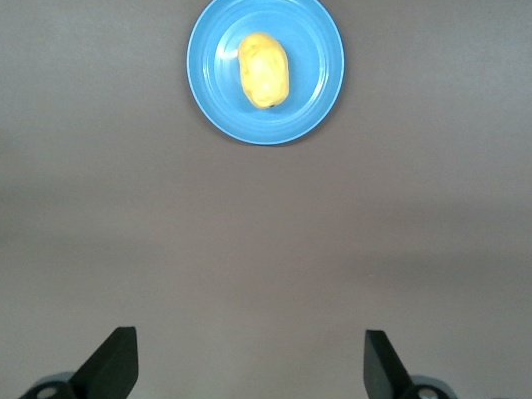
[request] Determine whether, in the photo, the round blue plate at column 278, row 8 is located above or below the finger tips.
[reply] above
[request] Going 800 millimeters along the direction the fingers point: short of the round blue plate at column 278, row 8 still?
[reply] no
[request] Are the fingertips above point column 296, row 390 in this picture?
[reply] yes
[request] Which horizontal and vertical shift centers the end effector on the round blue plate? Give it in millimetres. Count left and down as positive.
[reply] (-13, -260)
